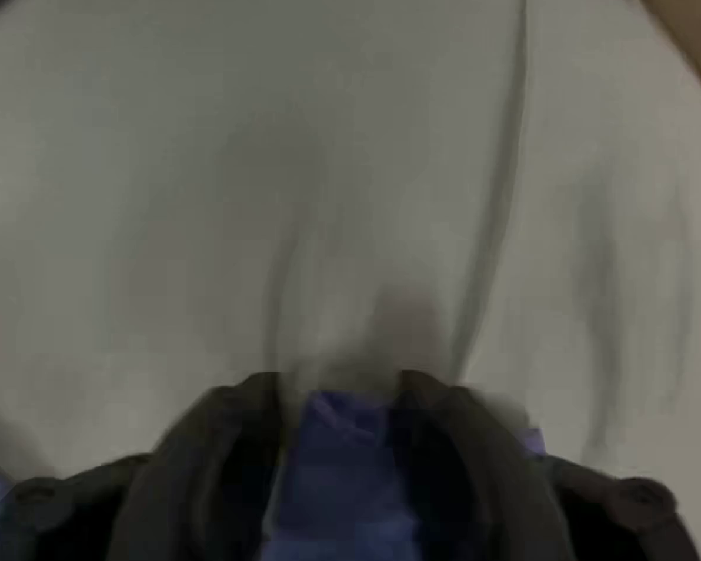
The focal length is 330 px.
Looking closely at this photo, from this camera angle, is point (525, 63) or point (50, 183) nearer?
point (50, 183)

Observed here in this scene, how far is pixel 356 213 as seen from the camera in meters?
0.131

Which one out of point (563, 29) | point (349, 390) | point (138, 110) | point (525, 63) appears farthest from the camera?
point (563, 29)

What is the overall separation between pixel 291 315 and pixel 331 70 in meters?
0.132

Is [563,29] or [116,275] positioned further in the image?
[563,29]

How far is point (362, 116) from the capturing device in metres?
0.147

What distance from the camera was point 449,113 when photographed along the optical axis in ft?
0.493

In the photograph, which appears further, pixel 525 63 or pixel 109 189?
pixel 525 63

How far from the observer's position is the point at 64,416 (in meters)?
0.099

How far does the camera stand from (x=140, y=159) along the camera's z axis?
0.442 ft

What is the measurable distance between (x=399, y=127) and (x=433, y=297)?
82 millimetres

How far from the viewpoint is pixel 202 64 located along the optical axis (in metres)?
0.156

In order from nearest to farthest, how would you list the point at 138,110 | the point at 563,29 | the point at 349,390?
the point at 349,390 → the point at 138,110 → the point at 563,29

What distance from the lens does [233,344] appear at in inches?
4.46

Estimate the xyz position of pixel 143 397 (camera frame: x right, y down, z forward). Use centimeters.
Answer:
(-7.6, 4.6, 10.5)

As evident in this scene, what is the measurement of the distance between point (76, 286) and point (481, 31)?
0.287 meters

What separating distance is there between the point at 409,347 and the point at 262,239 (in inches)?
2.68

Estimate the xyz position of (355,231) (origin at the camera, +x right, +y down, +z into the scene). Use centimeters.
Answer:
(0.2, -1.9, 12.8)

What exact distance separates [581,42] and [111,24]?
0.410m

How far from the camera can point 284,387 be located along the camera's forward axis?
4.31 inches

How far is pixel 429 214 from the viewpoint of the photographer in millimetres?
132

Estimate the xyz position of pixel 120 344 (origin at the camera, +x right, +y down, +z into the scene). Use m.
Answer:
(-0.089, 0.028, 0.110)

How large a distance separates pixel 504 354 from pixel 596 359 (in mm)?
47
